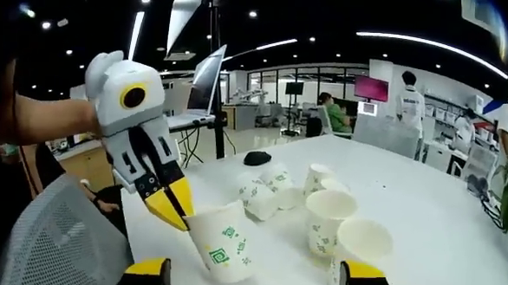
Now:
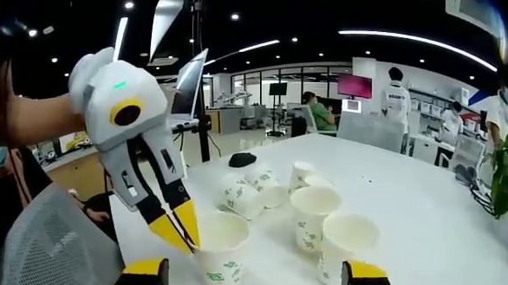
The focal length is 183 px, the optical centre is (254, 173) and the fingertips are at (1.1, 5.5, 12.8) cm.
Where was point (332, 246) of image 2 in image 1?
[346, 252]
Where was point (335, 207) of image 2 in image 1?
[351, 212]
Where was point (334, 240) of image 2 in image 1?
[348, 246]
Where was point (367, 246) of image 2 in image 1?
[381, 254]
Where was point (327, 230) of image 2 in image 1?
[342, 235]
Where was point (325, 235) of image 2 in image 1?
[340, 240]
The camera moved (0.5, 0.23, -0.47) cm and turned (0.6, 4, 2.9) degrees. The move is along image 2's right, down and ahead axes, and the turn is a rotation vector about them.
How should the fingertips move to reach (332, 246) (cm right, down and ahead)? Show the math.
Match in image 1: (346, 252)
Lens distortion: too large to triangulate
Estimated depth ≈ 16.9 cm
Right of the camera ≈ 8.2 cm
Down from the camera ≈ 7.6 cm
Offset = (right, down, depth) - fingertips = (8.2, 7.6, 16.9) - (1.1, 5.5, 12.8) = (7.1, 2.1, 4.1) cm
Between the fingers? no
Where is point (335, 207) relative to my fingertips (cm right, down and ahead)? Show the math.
Match in image 1: (351, 212)
Lens distortion: too large to triangulate
Estimated depth ≈ 22.0 cm
Right of the camera ≈ 10.7 cm
Down from the camera ≈ 4.4 cm
Offset = (right, down, depth) - fingertips = (10.7, 4.4, 22.0) - (1.1, 5.5, 12.8) = (9.6, -1.1, 9.2) cm
Between the fingers? no
